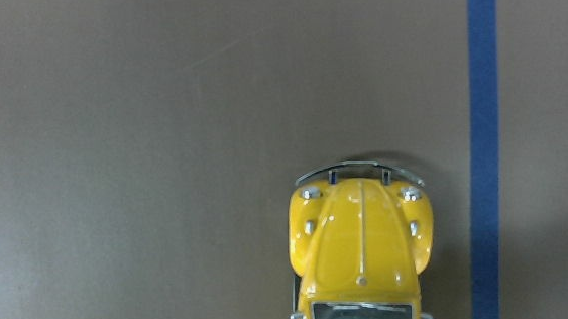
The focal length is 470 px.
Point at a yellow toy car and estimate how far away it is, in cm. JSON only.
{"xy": [358, 226], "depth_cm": 14.7}
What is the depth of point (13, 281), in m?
0.18
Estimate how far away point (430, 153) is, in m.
0.17
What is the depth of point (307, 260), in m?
0.15
